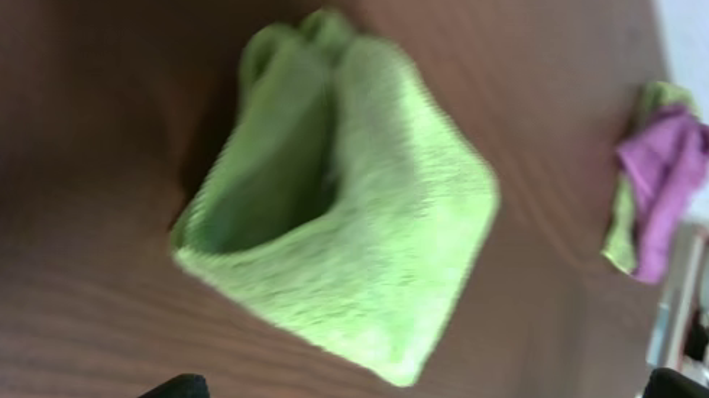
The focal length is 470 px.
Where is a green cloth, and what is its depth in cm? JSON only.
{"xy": [334, 222], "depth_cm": 14.0}
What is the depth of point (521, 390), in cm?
42.7
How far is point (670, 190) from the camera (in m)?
0.551
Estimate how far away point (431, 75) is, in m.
0.256
